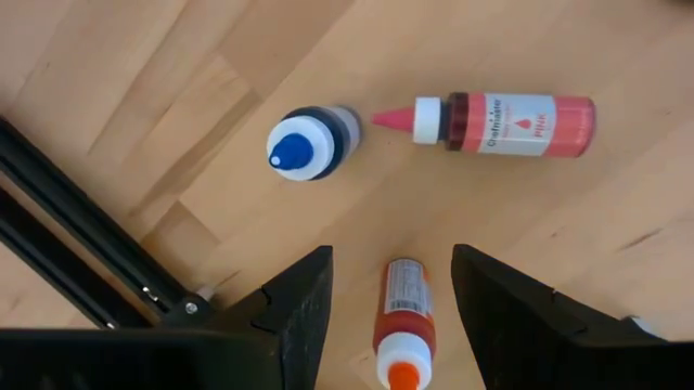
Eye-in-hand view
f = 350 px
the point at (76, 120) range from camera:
10.0in.
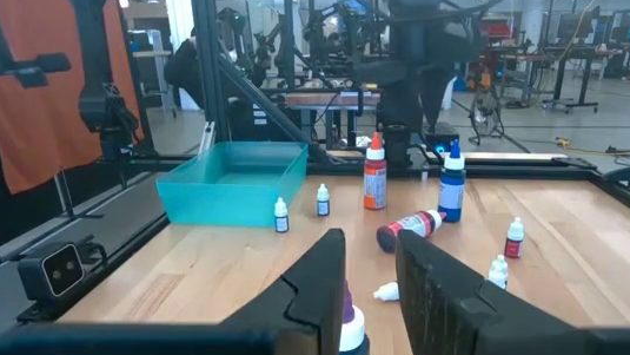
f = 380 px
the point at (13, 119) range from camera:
77.0in.
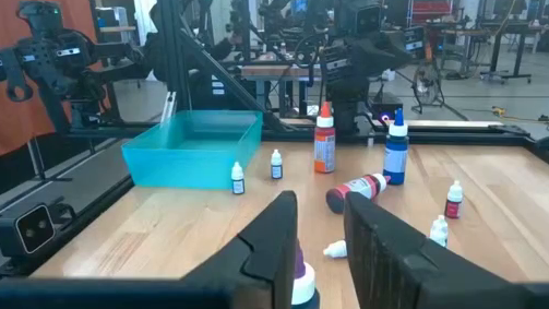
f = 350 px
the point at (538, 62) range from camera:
161.8in.
